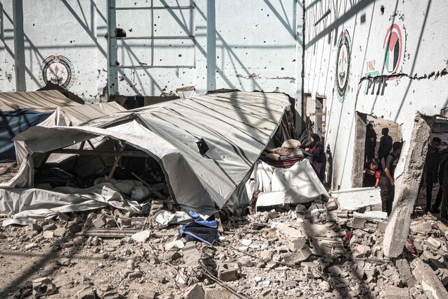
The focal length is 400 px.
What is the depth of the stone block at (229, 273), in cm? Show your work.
Opposite edges: (217, 271), (240, 271)
True size: about 27.7 cm
Size in pixels = 240 - 217 = 23 px
Depth = focal length * true size / size in pixels = 400 * 27.7 / 23 = 481.7 cm
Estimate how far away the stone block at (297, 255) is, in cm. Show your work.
Opposite edges: (283, 262), (310, 249)
True size: about 38.5 cm
Size in pixels = sqrt((310 - 283)^2 + (262 - 249)^2) = 30 px
Depth = focal length * true size / size in pixels = 400 * 38.5 / 30 = 513.3 cm
